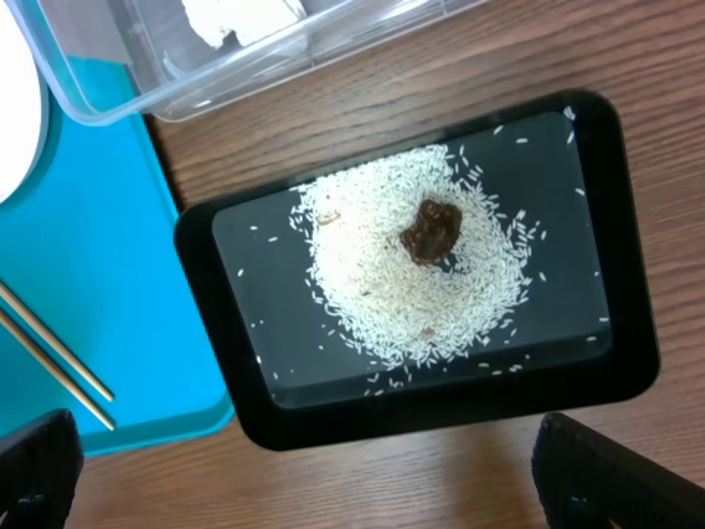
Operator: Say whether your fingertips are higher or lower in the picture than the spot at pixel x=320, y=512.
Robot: higher
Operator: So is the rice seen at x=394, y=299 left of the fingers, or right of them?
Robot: right
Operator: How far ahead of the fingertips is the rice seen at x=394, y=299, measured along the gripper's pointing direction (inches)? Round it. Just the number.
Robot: 9
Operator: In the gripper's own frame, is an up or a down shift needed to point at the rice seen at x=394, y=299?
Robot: down
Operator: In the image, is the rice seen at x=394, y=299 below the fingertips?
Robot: no
